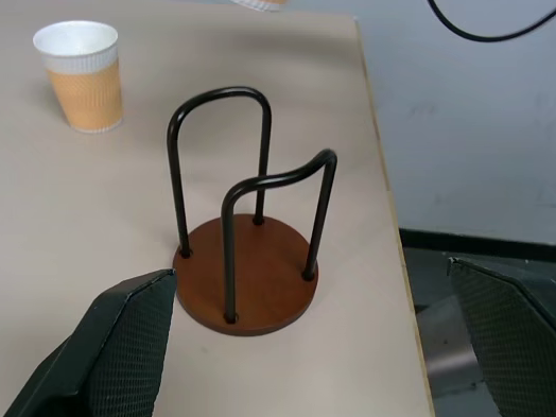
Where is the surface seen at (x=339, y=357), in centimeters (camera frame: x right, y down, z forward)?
(3.8, 9.4, 26.0)

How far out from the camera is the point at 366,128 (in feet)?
1.447

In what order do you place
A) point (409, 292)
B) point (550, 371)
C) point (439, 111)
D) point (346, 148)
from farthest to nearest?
point (439, 111) → point (346, 148) → point (409, 292) → point (550, 371)

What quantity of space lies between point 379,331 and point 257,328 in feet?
0.269

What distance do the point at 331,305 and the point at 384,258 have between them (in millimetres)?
62

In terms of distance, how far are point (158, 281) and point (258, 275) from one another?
199mm

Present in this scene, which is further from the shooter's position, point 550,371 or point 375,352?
point 375,352

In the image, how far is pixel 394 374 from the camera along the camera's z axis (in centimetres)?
25.7

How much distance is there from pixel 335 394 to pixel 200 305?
99 millimetres

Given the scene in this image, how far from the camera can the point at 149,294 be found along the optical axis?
84 millimetres

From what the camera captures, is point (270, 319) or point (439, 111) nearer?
point (270, 319)

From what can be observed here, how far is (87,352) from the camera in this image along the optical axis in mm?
62

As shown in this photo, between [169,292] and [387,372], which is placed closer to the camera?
[169,292]

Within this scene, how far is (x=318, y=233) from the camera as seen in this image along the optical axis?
0.842 feet

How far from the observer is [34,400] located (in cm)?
5.6

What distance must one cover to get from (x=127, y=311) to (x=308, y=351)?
8.07 inches

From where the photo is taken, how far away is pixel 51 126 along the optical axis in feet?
1.284

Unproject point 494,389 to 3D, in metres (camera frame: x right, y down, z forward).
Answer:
(0.044, 0.037, 0.085)

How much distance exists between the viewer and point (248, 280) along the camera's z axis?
28.4cm

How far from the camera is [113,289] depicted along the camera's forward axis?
0.267ft

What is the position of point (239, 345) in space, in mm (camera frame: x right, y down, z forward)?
(-24, 86, 257)

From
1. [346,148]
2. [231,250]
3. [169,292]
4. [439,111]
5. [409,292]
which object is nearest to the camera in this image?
[169,292]

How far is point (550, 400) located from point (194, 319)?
22.3 centimetres
